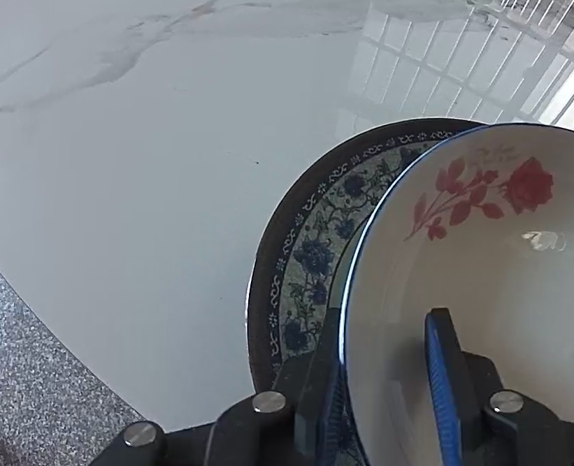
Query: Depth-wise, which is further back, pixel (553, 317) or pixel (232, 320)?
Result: pixel (232, 320)
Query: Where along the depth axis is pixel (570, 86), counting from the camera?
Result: 263 mm
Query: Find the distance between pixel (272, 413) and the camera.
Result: 80 mm
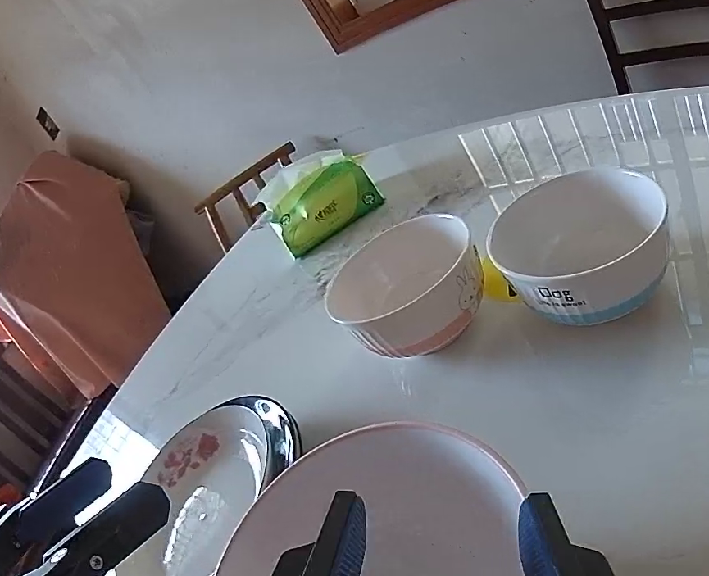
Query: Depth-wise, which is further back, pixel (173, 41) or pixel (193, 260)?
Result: pixel (193, 260)
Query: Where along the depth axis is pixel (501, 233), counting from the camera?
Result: 313 mm
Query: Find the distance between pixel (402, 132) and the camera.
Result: 1415 mm
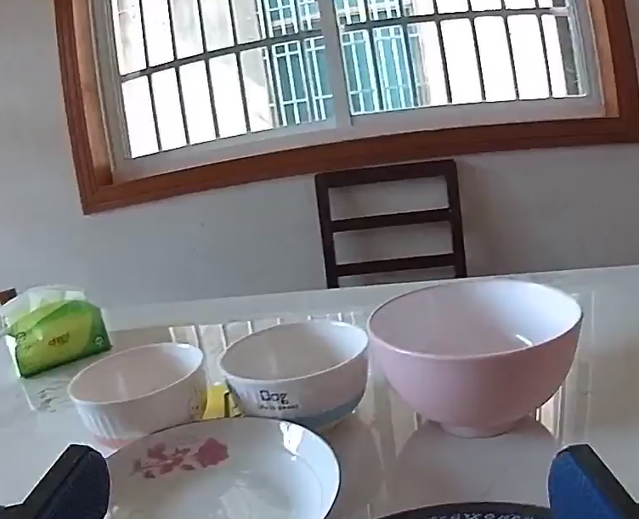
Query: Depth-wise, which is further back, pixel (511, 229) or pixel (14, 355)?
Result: pixel (511, 229)
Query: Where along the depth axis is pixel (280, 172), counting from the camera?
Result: 1289 mm
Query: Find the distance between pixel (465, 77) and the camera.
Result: 1365 mm
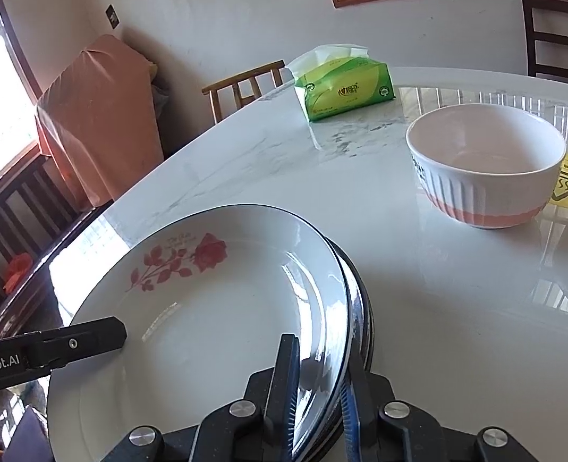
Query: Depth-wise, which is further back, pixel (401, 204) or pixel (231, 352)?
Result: pixel (401, 204)
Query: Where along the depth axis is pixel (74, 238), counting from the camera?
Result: 1934 mm
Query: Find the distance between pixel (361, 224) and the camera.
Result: 249 mm
